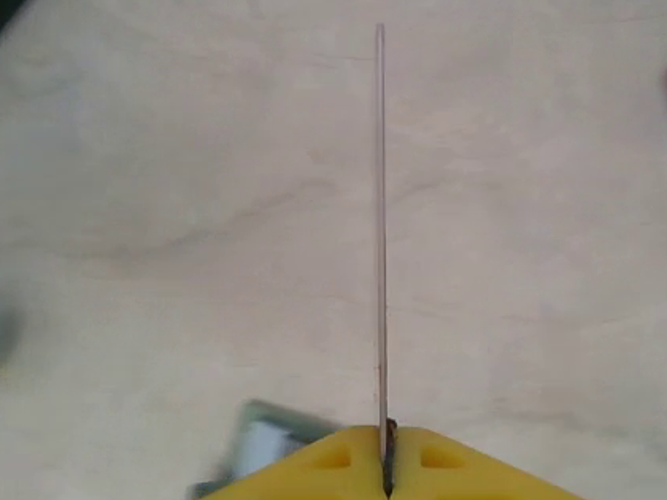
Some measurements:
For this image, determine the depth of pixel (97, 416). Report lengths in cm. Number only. 35.8
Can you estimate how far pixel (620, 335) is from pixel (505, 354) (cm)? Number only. 4.8
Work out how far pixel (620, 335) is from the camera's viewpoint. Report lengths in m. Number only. 0.253
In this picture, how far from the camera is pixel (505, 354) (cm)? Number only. 27.1
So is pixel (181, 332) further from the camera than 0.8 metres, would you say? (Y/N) N
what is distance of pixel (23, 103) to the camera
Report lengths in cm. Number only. 43.8
